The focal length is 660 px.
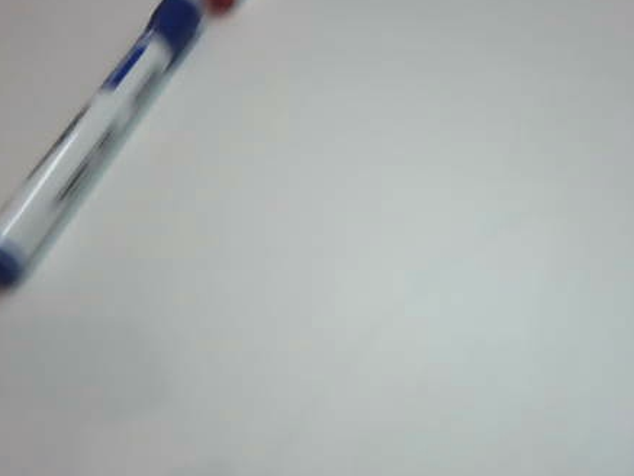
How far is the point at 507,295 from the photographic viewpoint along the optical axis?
182 mm

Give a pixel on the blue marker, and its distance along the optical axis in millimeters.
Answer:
(76,151), 241 millimeters

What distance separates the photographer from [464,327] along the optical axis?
0.584 ft

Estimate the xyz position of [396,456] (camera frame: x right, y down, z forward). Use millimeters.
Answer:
(19, 54, 158)

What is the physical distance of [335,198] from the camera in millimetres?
218

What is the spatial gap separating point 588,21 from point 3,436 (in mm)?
244

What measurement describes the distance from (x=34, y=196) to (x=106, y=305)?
0.050m

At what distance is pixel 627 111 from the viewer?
220mm

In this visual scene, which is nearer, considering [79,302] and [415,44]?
[79,302]

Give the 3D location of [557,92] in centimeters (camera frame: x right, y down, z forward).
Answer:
(8.5, -5.2, 23.2)

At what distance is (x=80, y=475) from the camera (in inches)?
6.70

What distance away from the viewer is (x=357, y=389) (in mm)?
172

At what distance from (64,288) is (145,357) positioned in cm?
4.2

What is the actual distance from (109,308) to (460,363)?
0.106 m

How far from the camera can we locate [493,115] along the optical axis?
23.0cm

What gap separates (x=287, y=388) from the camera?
17.6 cm

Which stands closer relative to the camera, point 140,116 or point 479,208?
point 479,208

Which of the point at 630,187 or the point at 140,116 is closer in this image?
the point at 630,187
